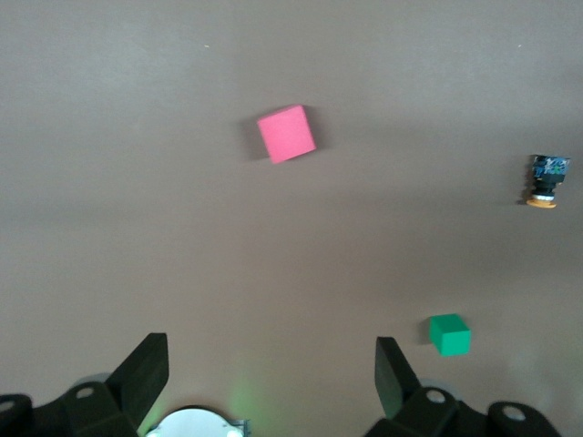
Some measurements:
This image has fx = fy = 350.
Estimate the depth separation of the point at (276, 417) relative to the point at (184, 69). Give it in inches. Number only.
9.0

